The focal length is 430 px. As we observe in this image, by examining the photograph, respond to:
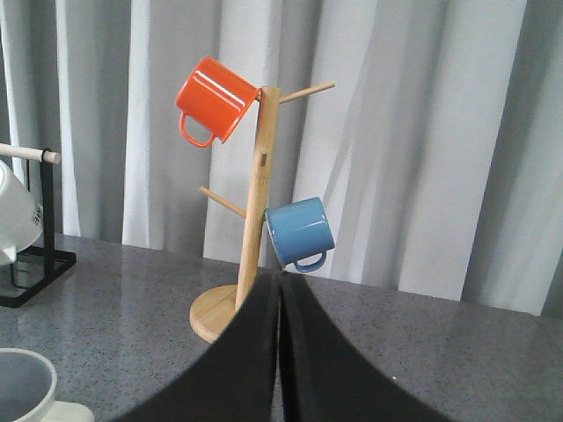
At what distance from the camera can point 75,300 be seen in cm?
54.8

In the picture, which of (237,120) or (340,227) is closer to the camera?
(237,120)

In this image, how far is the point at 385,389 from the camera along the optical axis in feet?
0.21

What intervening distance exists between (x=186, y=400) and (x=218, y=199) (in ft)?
1.48

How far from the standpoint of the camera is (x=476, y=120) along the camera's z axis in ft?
1.92

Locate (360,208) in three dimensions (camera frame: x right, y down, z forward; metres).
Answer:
(0.125, 0.012, 0.665)

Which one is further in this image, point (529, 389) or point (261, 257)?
point (261, 257)

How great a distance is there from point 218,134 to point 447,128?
0.33m

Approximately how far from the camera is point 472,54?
0.56 metres

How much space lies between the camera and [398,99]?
2.017ft

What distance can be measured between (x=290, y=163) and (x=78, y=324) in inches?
14.46

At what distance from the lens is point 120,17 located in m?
0.64

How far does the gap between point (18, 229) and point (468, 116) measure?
0.58 meters

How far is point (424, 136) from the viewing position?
2.052 feet

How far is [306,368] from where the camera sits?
0.07m

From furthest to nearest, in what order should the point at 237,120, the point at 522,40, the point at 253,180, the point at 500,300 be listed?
the point at 500,300 > the point at 522,40 > the point at 253,180 > the point at 237,120

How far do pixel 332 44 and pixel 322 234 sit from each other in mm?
267

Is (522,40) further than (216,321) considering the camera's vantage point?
Yes

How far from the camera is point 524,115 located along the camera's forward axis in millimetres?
603

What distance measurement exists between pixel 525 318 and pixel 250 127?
1.636 ft

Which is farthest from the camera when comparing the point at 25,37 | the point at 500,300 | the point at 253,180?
the point at 500,300

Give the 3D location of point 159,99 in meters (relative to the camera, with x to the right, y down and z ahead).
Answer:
(-0.173, -0.147, 0.633)

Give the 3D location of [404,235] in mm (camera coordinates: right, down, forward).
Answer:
(196, 54, 677)
